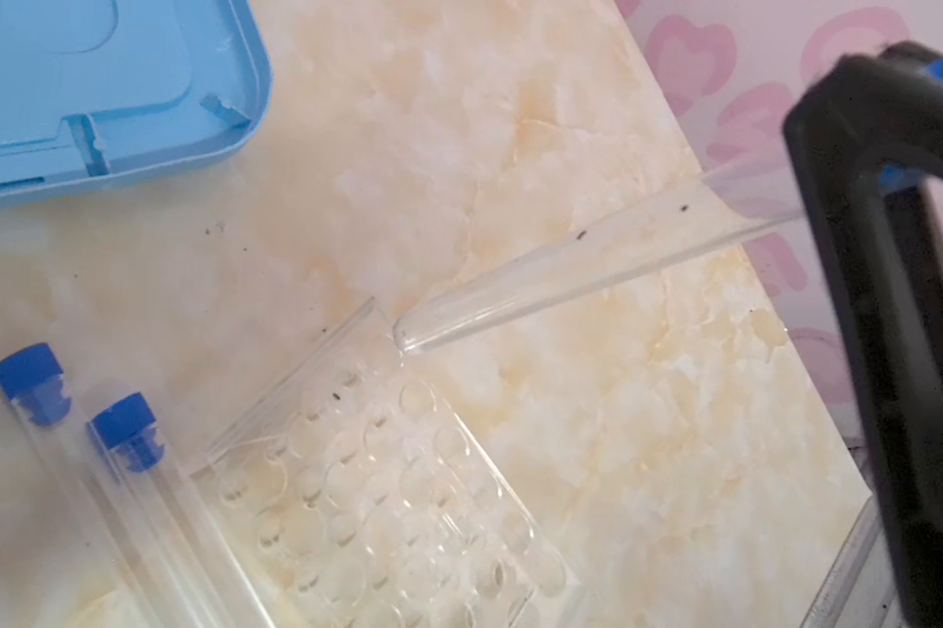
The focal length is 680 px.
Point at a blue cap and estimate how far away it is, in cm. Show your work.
Position in the image: (29, 369)
Edge pixels: (16, 352), (57, 422)
Size in the image = √((57 − 16)² + (422 − 352)²) = 81 px
True size ≈ 2.2 cm
Distance = focal length × true size / size in the image = 680 × 2.2 / 81 = 18.5 cm
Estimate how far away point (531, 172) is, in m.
0.34
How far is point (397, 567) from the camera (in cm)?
24.8
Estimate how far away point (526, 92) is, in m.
0.36
